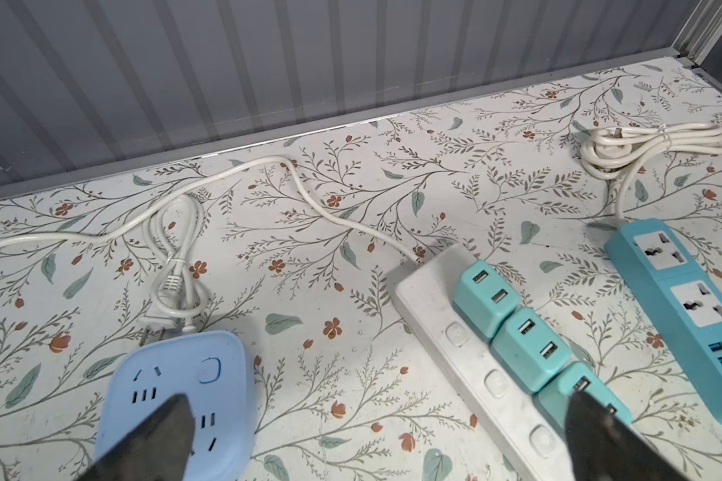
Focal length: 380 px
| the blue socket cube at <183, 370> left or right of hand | Left. |
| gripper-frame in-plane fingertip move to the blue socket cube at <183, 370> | 14.1 centimetres to the left; 14.1 centimetres down. |
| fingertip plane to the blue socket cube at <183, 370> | 13.5 centimetres. |
